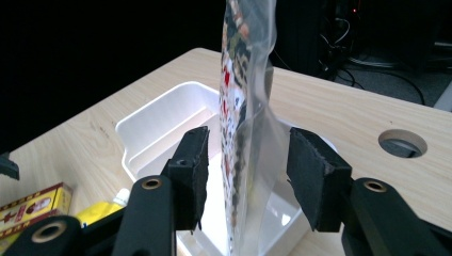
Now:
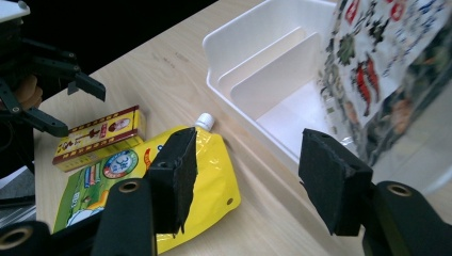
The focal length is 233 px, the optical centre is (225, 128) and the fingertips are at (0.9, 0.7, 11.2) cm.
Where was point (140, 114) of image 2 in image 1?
[63, 192]
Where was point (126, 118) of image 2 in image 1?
[47, 198]
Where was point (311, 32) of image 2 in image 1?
[214, 112]
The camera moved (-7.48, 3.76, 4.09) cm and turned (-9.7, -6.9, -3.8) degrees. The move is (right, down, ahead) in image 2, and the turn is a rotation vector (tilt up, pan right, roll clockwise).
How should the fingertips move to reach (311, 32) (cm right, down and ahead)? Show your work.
Match in image 1: (214, 112)
Lens distortion: small
With the camera's turn undone = (214, 112) rotated by (9.7, 6.9, 3.8) degrees = (245, 72)
Parallax in x = 245 - 311 = -66 px
Pixels from centre = 245 - 225 = 20 px
Depth = (focal length * move right - pixels from centre * move ahead) / parallax = (233 * (-7.48) - 20 * 4.09) / (-66) = (-1742.84 - 81.8) / (-66) = -1824.64 / (-66) = 27.6 cm
Right of the camera = (x - centre x) * depth / focal length = (311 - 225) * 27.6 / 233 = 10.2 cm
Down from the camera = (y - centre y) * depth / focal length = (32 - 128) * 27.6 / 233 = -11.4 cm
From the fingertips = (right, down, depth) - fingertips = (10.2, -11.4, 27.6) - (0.9, 0.7, 11.2) = (9.3, -12.1, 16.4) cm
Between the fingers? no
